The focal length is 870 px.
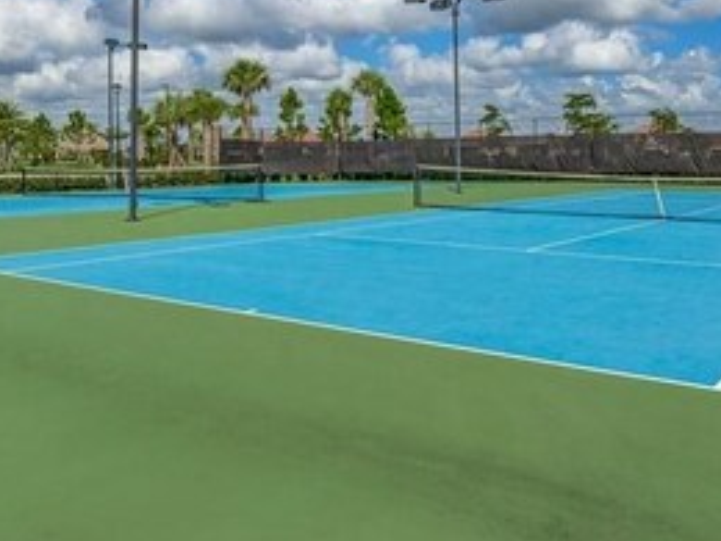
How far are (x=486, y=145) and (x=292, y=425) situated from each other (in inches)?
1532

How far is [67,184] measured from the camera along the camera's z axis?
132ft

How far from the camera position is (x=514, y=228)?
18622 millimetres

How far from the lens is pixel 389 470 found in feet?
17.1

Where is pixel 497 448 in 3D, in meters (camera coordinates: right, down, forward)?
(0.87, 1.08, 5.52)

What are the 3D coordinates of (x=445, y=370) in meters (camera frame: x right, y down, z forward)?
(0.72, 0.80, 7.31)

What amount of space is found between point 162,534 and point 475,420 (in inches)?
92.9

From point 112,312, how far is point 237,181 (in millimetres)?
37413

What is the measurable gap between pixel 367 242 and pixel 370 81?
60857 mm

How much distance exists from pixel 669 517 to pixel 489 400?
210 centimetres

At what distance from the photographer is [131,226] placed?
20.4 m

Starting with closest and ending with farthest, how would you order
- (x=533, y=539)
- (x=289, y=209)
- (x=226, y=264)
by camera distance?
(x=533, y=539) < (x=226, y=264) < (x=289, y=209)

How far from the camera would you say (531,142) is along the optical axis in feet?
137

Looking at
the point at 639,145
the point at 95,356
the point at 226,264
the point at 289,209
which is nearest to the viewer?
the point at 95,356

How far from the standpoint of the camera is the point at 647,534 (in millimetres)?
4295

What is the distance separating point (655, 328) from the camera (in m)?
8.66

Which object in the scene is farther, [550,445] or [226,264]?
[226,264]

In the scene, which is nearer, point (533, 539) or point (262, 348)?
point (533, 539)

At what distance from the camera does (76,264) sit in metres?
14.1

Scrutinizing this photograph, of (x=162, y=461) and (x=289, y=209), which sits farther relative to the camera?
(x=289, y=209)

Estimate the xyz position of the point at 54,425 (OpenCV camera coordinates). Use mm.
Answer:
(-2020, 1002, 6107)

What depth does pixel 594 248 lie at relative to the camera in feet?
49.5

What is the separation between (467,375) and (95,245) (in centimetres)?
1138
